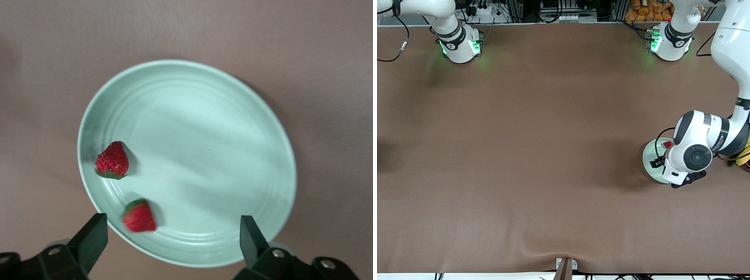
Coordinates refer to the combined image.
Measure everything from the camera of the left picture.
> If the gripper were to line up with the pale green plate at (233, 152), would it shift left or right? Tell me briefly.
My answer: right.
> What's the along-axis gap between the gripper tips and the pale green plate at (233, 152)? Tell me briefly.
The pale green plate at (233, 152): 0.040 meters.
